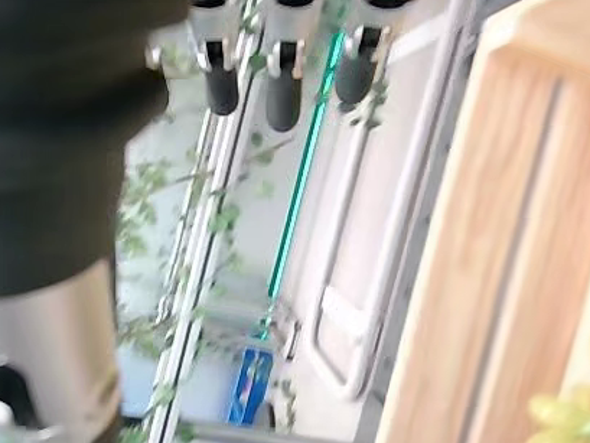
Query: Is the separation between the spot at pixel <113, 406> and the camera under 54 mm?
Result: no
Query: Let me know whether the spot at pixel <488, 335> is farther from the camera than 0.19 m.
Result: yes
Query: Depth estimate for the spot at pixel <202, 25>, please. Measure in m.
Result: 0.151 m
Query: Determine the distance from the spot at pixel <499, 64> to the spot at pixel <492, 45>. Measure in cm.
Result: 1.5 cm
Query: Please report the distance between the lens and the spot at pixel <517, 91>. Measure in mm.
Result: 362 mm
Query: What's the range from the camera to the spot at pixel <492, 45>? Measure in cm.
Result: 35.9 cm
